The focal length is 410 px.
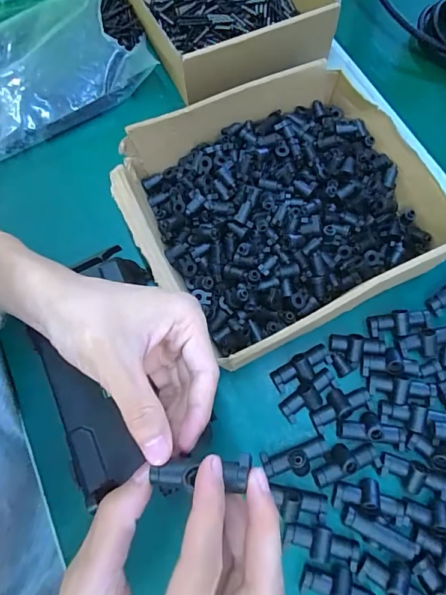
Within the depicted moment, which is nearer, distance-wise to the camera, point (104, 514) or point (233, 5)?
point (104, 514)

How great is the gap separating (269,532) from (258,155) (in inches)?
10.35

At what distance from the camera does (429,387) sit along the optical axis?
32.5cm

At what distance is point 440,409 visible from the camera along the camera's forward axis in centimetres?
32.1

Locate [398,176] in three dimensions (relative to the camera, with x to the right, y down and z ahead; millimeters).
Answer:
(160, -112, 344)

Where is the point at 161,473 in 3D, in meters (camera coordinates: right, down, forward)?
(-0.029, 0.085, 0.218)

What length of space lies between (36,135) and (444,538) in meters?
0.50

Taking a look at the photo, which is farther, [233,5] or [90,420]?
[233,5]

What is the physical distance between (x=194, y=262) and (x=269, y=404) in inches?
5.16

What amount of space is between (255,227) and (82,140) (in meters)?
0.23

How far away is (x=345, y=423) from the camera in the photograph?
0.32 meters

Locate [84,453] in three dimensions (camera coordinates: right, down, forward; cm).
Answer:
(-9.5, 10.6, 31.3)

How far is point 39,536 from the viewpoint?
1.244ft

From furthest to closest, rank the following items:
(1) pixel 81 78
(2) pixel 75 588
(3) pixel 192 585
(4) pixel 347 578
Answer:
(1) pixel 81 78, (4) pixel 347 578, (2) pixel 75 588, (3) pixel 192 585

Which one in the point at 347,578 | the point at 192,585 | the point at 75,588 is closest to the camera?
the point at 192,585

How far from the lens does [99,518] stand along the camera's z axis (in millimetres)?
207

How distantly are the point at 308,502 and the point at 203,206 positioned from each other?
24.2 cm

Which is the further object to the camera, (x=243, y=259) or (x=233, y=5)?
(x=233, y=5)

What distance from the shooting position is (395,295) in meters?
0.35

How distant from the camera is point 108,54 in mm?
401

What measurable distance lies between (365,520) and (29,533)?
10.61 inches

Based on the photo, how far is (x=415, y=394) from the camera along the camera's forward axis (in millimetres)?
324

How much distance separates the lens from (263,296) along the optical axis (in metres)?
0.34
